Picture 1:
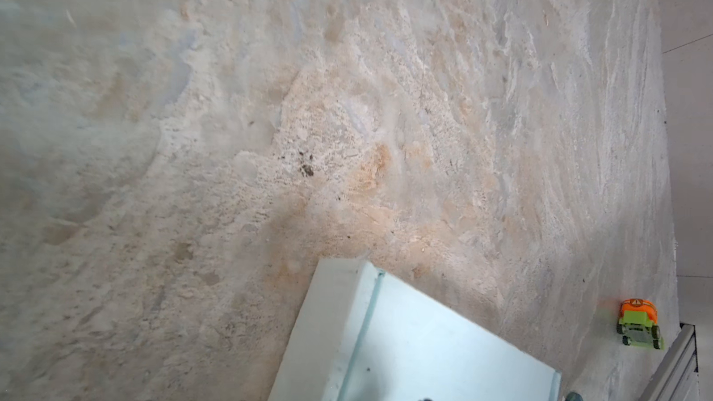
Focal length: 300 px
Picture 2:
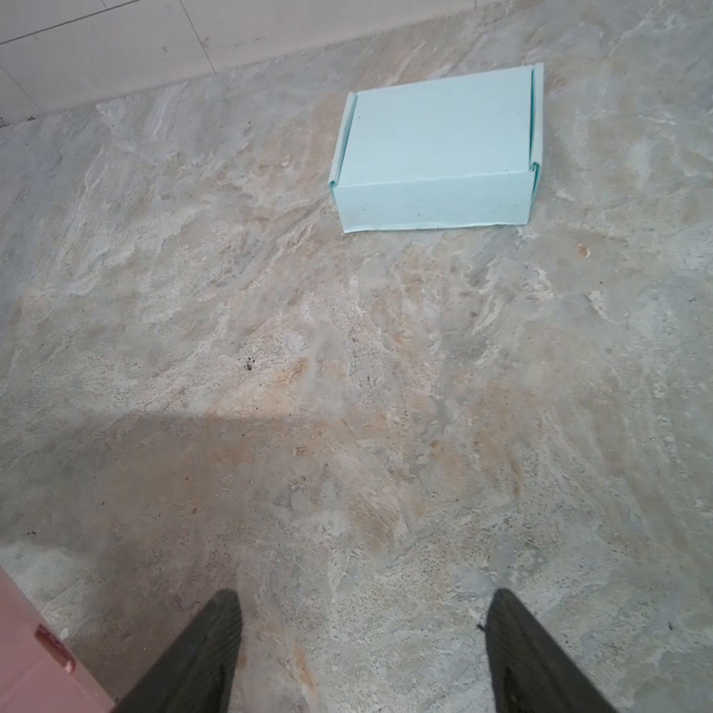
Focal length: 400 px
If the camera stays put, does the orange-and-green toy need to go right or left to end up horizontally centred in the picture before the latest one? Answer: left
